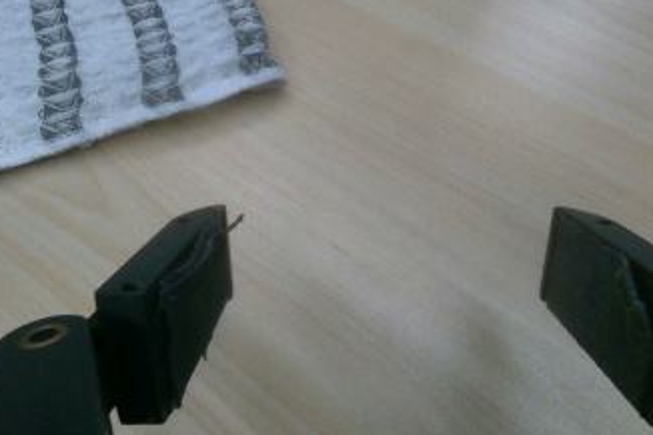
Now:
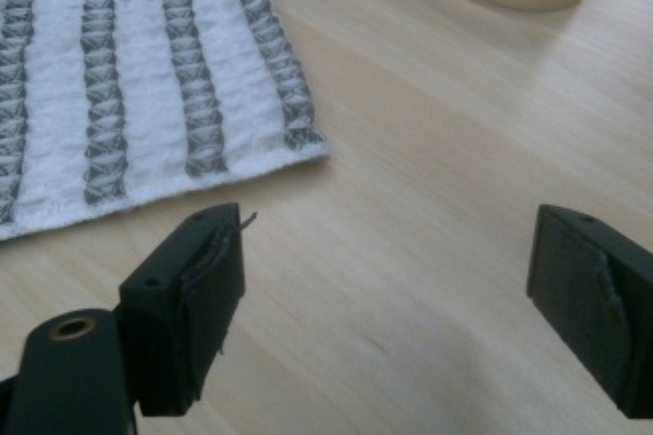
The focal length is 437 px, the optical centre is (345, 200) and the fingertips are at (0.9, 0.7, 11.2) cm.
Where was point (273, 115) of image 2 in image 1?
[227, 43]
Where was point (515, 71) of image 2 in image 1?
out of view
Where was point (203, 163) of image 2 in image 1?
[159, 93]
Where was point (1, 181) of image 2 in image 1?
out of view
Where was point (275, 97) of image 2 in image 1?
[227, 25]
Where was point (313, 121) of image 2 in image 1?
[267, 47]
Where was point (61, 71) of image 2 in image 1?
[7, 17]
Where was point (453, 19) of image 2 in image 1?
out of view
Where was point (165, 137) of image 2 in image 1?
[119, 72]
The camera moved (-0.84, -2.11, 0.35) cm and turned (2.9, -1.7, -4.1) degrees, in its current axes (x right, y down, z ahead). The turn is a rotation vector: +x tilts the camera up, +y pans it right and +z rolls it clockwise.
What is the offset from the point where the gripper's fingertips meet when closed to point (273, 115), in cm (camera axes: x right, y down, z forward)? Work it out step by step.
Same point in image 1: (227, 43)
Lens distortion: small
Without the rotation = (227, 43) rotated by (-2.9, 1.7, 4.1) degrees = (253, 61)
Parallax in y = 61 − 115 = -54 px
Pixels from centre = 61 − 200 = -139 px
Depth = (focal length × move down − pixels from centre × move ahead) ÷ parallax = (437 × (-2.11) − (-139) × 0.35) ÷ (-54) = (-922.07 − (-48.65)) ÷ (-54) = -873.42 ÷ (-54) = 16.2 cm
Right of the camera = (x − centre x) × depth ÷ focal length = (273 − 345) × 16.2 ÷ 437 = -2.7 cm
Down from the camera = (y − centre y) × depth ÷ focal length = (115 − 200) × 16.2 ÷ 437 = -3.2 cm
Offset = (right, down, depth) − fingertips = (-2.7, -3.2, 16.2) − (0.9, 0.7, 11.2) = (-3.6, -3.9, 5.0) cm
If I closed now, would that point be between the fingertips? no
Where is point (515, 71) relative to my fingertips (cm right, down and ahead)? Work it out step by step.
Same point in image 1: out of view, so can't triangulate
Depth ≈ 18.8 cm
Right of the camera = (x − centre x) × depth ÷ focal length = (515 − 345) × 18.8 ÷ 437 = 7.3 cm
Down from the camera = (y − centre y) × depth ÷ focal length = (71 − 200) × 18.8 ÷ 437 = -5.5 cm
Offset = (right, down, depth) − fingertips = (7.3, -5.5, 18.8) − (0.9, 0.7, 11.2) = (6.4, -6.2, 7.6) cm
If I closed now, would that point be between the fingertips? no
